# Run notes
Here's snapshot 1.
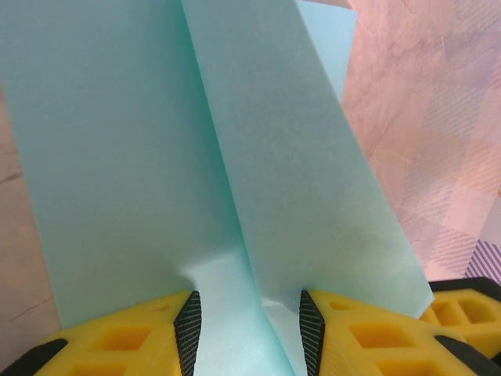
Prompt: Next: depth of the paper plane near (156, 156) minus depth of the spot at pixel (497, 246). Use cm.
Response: -48.5

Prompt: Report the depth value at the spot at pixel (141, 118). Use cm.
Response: 6.4

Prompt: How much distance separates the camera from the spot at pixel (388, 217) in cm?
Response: 8.8

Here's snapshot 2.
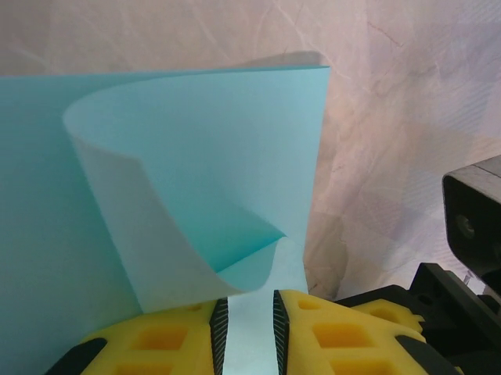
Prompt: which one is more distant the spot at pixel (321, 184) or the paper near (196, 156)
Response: spot at pixel (321, 184)

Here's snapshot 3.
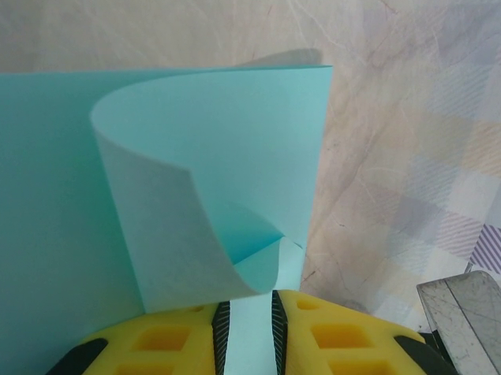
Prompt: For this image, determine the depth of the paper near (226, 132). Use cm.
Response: 7.0

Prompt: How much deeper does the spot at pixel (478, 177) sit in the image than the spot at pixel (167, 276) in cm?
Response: 24.7

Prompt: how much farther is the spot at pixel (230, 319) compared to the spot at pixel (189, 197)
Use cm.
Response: 2.7

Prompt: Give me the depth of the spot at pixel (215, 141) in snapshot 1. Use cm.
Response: 7.9

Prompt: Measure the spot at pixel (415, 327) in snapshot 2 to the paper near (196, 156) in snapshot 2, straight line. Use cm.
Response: 11.6

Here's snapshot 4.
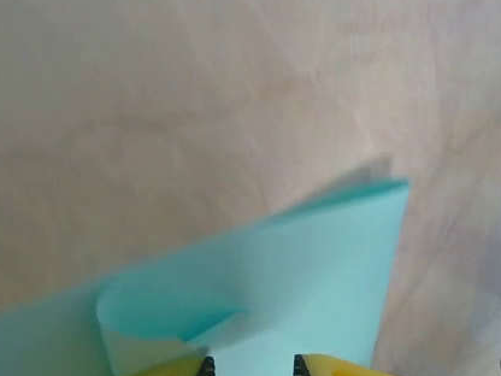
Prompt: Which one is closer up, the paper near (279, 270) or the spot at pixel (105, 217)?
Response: spot at pixel (105, 217)

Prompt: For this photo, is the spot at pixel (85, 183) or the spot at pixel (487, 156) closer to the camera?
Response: spot at pixel (85, 183)

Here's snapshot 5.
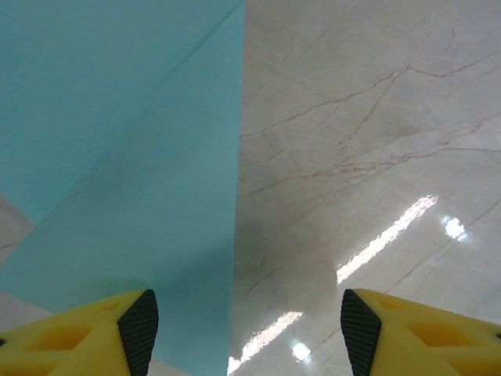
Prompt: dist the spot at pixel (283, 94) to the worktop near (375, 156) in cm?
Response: 4.7

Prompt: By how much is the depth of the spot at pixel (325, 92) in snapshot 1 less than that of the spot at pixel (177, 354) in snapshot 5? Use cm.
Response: 5.7

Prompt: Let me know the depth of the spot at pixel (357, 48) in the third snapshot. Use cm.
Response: 9.7

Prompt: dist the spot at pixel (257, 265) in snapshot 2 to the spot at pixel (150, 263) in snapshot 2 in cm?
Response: 3.7

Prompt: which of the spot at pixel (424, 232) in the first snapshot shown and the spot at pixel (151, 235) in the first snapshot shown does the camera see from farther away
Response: spot at pixel (424, 232) in the first snapshot shown

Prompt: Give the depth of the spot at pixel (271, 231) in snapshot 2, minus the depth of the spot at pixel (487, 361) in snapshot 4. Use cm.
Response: -15.0

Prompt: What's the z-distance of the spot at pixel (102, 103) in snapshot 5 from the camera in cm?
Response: 12.6

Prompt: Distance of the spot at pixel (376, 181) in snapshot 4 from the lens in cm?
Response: 11.4

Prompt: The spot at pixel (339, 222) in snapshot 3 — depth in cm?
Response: 13.0

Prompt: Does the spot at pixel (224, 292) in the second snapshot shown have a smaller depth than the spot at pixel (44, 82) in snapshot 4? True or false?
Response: false

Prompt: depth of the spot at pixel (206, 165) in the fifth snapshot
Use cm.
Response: 12.7

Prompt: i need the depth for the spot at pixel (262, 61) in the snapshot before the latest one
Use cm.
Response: 7.8

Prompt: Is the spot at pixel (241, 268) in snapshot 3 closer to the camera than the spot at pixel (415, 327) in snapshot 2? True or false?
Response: true

